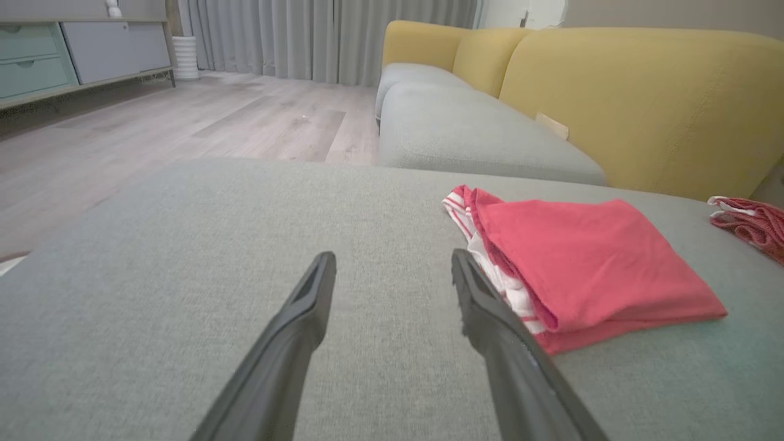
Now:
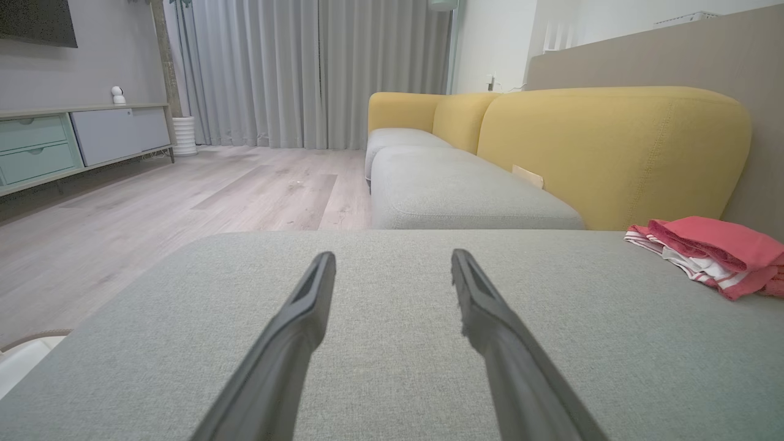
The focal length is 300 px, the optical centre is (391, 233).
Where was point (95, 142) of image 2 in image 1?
[89, 58]
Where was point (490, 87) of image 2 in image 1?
[522, 23]
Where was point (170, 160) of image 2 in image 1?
[171, 84]
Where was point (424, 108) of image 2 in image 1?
[446, 43]
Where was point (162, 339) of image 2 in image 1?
[125, 262]
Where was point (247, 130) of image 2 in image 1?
[252, 56]
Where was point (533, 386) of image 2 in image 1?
on the gripper
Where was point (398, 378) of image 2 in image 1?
[385, 327]
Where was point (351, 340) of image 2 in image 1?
[336, 280]
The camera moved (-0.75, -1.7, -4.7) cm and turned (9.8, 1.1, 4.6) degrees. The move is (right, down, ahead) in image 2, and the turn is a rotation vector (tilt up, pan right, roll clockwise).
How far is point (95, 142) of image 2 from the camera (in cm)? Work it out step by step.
In image 1: (89, 58)
Lens distortion: too large to triangulate
Depth: about 179.5 cm
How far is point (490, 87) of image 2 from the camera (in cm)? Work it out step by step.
In image 1: (522, 23)
Lens distortion: small
Without the rotation = (522, 23) rotated by (-9.8, -1.1, -4.6) degrees = (489, 85)
Disparity in y = 85 - 87 = -2 px, too small to triangulate
Depth: about 234.3 cm
